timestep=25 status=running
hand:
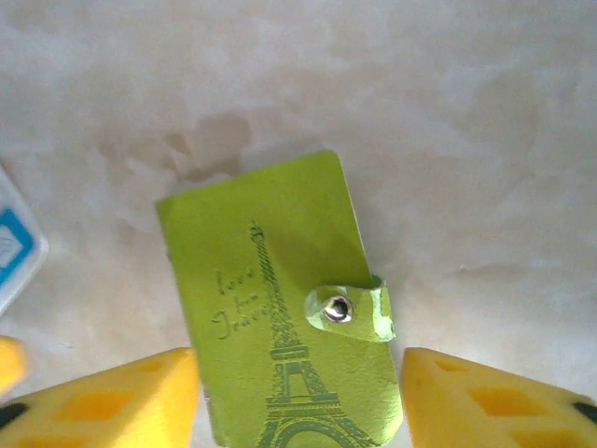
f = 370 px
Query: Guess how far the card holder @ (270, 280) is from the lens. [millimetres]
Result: About 131 millimetres
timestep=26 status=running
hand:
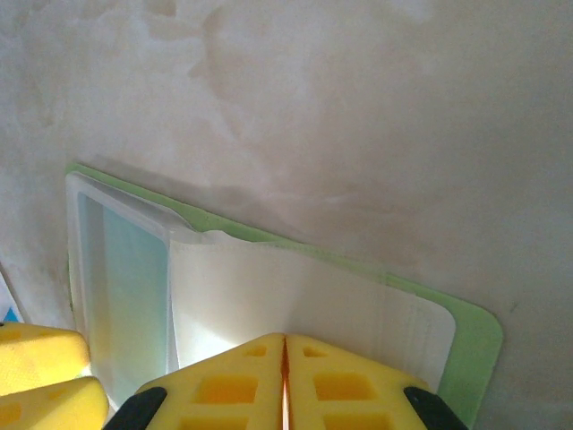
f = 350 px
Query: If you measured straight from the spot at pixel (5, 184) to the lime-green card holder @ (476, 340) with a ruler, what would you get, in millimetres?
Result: About 229 millimetres
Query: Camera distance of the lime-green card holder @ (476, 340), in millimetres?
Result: About 68 millimetres
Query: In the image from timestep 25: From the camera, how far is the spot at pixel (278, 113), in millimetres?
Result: About 137 millimetres
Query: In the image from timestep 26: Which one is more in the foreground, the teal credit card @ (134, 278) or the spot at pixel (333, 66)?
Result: The spot at pixel (333, 66)
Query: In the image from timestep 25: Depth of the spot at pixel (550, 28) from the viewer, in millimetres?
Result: About 108 millimetres
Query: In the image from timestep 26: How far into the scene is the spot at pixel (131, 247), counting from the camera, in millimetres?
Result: About 126 millimetres
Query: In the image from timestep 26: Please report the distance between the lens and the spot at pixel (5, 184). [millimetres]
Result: About 189 millimetres
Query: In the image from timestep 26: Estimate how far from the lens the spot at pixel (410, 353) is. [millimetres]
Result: About 76 millimetres
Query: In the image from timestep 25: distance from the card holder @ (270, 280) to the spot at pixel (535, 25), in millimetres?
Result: About 116 millimetres
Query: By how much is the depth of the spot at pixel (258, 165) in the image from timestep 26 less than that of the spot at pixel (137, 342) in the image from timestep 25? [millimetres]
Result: 81 millimetres
